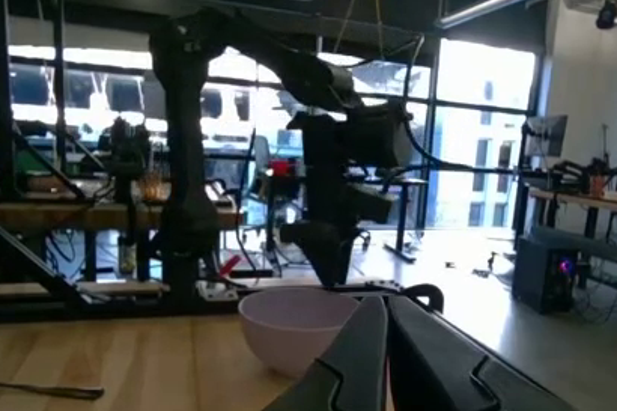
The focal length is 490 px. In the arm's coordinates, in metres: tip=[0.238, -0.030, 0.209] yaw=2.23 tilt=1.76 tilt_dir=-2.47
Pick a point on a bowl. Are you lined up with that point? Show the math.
Bowl: pixel (280, 347)
Spot straight below the gripper: below the picture
Error right in the picture ≈ -0.080 m
Error up in the picture ≈ 0.398 m
Picture right, in the arm's axes = (cos(yaw), sin(yaw)) = (cos(2.23), sin(2.23)) = (-0.612, 0.790)
Picture up, in the arm's axes = (-sin(yaw), cos(yaw)) = (-0.790, -0.612)
Move = error right × picture right + error up × picture up = -0.080 × (-0.612, 0.790) + 0.398 × (-0.790, -0.612) = (-0.265, -0.307) m
Target = tip + move = (0.238, -0.030) + (-0.265, -0.307) = (-0.027, -0.337) m
Distance to move = √((-0.265)² + (-0.307)²) = 0.406 m
Lined up (within 0.02 m)? 0.406 ≥ 0.02, so no
